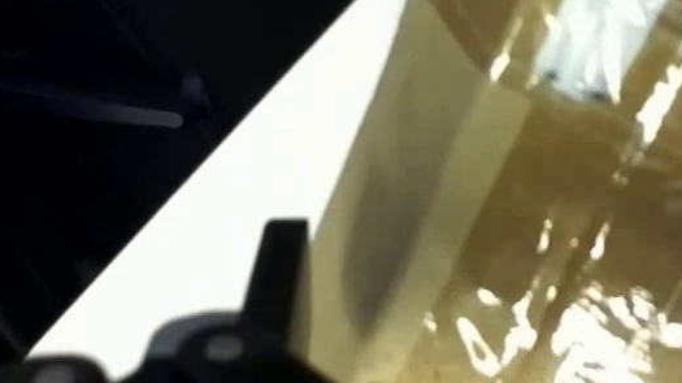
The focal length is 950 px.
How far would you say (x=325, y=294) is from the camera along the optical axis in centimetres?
20.3

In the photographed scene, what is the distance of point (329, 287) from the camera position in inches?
7.98

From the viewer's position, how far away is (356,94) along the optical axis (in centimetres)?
22.3

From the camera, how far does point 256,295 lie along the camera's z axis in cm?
13.3

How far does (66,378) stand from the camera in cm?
11.0
